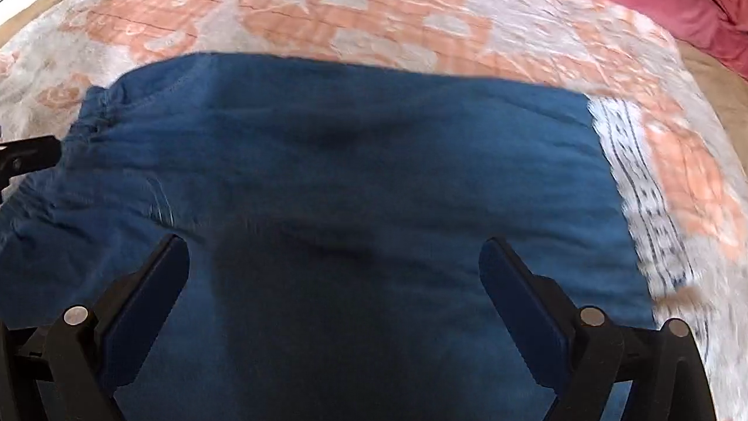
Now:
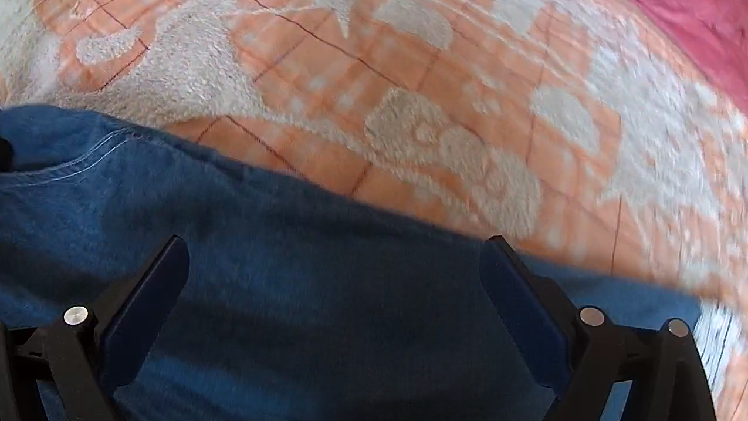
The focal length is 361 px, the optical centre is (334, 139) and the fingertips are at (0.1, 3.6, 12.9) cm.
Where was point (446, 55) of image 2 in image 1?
[366, 11]
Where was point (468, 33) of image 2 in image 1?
[378, 0]
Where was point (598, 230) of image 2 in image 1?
[481, 67]
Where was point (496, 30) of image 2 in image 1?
out of view
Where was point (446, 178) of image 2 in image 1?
[378, 57]
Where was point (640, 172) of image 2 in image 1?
[508, 41]
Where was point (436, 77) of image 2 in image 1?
[362, 20]
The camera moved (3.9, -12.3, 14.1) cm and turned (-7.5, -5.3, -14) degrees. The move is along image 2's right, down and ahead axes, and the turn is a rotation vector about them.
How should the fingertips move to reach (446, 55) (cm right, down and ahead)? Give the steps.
Match in image 1: (366, 11)
Lens distortion: too large to triangulate
Depth: about 22.4 cm
Right of the camera: about 7.4 cm
Down from the camera: about -5.5 cm
Offset = (right, down, depth) - fingertips = (7.4, -5.5, 22.4) - (0.1, 3.6, 12.9) = (7.3, -9.1, 9.5) cm
If I closed now, would that point be between the fingertips? no
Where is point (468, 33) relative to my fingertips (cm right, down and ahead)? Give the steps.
Match in image 1: (378, 0)
Lens distortion: too large to triangulate
Depth: about 24.1 cm
Right of the camera: about 9.7 cm
Down from the camera: about -7.7 cm
Offset = (right, down, depth) - fingertips = (9.7, -7.7, 24.1) - (0.1, 3.6, 12.9) = (9.6, -11.3, 11.2) cm
If I closed now, would that point be between the fingertips? no
